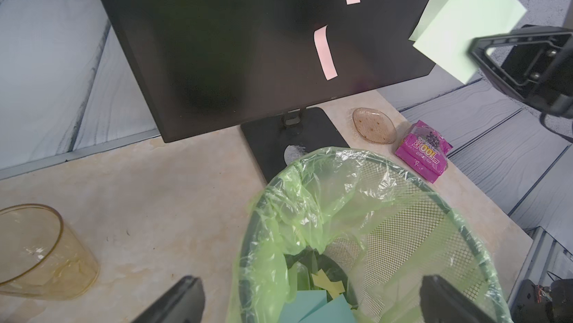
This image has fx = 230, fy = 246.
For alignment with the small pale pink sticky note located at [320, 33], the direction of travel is right.
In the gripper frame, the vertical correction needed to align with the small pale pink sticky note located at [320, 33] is 2.8 inches up.
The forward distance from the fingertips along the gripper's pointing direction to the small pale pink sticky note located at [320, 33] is 11.1 inches.
